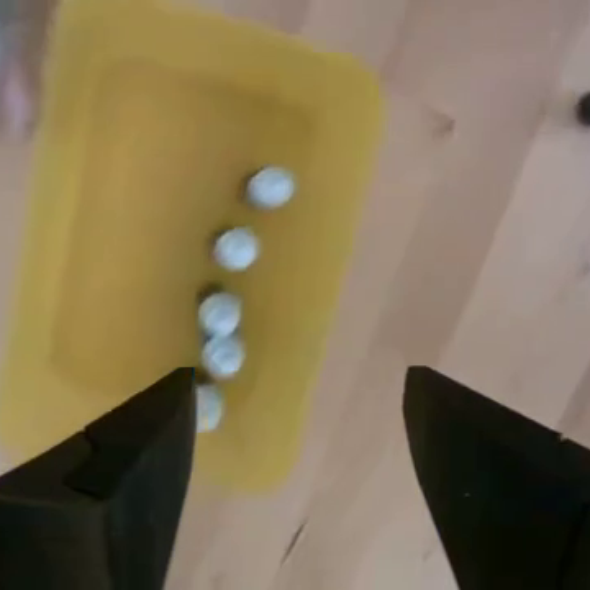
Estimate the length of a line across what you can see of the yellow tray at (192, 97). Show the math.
Actual span ≈ 16.1 cm
Opposite edges: (28, 222), (342, 267)
Span in pixels = √((342 − 28)² + (267 − 222)²) = 317 px
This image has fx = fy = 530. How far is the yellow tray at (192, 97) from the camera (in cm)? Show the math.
Depth = focal length × actual span ÷ span in pixels = 530 × 16.1 ÷ 317 = 26.9 cm
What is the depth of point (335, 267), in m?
0.28
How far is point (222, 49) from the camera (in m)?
0.25
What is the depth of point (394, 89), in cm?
27.2
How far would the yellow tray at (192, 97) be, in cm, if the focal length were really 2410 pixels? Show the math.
Depth = focal length × actual span ÷ span in pixels = 2410 × 16.1 ÷ 317 = 122.4 cm
